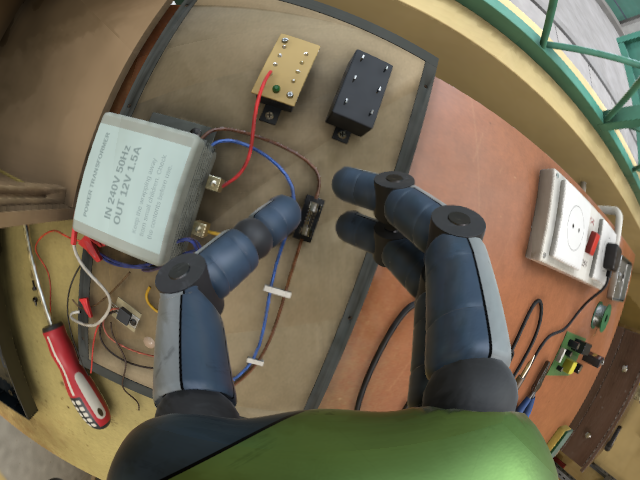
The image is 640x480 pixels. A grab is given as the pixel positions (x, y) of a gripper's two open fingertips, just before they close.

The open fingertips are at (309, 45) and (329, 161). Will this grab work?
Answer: No

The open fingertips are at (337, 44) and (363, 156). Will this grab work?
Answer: Yes

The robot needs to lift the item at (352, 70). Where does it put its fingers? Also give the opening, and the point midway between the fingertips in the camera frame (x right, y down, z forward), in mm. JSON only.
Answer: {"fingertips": [[320, 85], [388, 115]], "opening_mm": 49, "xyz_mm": [23, -90, 157]}

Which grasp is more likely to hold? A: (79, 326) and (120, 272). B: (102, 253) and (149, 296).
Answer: A

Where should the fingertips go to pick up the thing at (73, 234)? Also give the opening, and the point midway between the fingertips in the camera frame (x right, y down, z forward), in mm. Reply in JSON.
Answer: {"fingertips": [[99, 292], [127, 315]], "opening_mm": 27, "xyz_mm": [-142, 44, 143]}

